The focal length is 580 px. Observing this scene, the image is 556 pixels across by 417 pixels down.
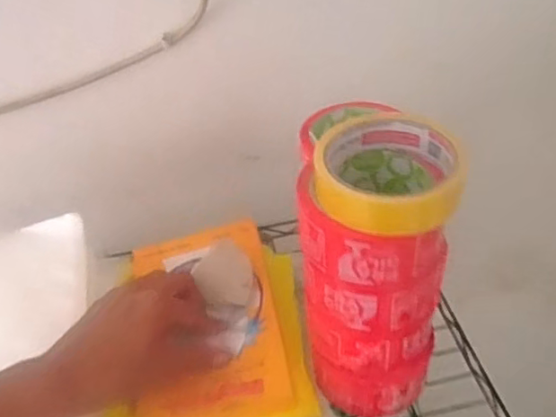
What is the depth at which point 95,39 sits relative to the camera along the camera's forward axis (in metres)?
0.555

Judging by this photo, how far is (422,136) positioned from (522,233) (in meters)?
0.781

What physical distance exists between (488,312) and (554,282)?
134 mm

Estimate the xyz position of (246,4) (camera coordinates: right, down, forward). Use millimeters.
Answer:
(-31, -199, 568)

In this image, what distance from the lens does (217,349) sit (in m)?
0.473

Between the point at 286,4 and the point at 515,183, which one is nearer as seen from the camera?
the point at 286,4

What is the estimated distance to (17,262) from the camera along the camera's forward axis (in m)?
0.515

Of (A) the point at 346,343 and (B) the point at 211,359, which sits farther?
(B) the point at 211,359

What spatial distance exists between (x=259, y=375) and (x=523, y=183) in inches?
30.22

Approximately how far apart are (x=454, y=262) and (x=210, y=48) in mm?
711

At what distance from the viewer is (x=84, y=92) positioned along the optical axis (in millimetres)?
592

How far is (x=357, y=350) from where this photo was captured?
413 millimetres

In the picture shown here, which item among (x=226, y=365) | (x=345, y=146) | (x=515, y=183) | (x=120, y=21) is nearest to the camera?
(x=345, y=146)

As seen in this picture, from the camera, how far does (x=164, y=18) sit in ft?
1.768

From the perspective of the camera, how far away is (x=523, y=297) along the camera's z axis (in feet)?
3.627

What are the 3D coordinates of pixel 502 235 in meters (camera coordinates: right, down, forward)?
(0.417, 0.051, 1.079)

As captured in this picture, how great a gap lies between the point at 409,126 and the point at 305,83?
0.282 meters

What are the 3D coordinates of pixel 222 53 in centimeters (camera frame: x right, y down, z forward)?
(-5.7, -16.0, 59.9)

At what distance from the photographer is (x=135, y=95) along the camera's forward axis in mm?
608

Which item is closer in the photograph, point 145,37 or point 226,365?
point 226,365

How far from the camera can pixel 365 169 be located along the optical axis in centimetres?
42.3

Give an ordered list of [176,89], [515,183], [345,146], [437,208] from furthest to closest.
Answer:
[515,183] > [176,89] > [345,146] > [437,208]

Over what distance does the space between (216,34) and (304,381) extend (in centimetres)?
34.4
